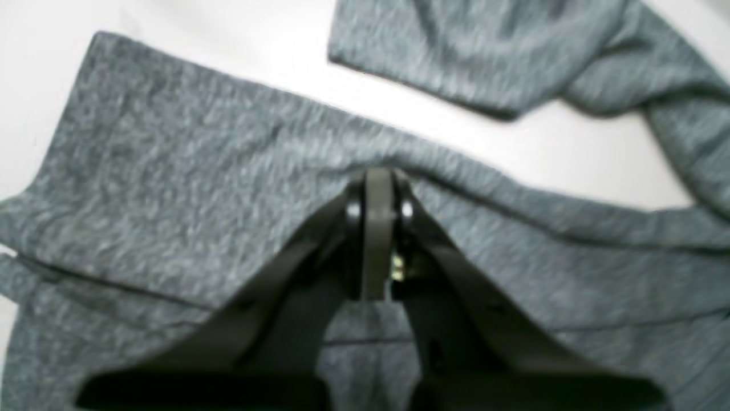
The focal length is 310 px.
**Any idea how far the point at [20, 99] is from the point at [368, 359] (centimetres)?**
20.1 centimetres

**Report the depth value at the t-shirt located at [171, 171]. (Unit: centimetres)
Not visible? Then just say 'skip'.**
14.4 centimetres

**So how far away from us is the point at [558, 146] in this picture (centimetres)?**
19.6 centimetres

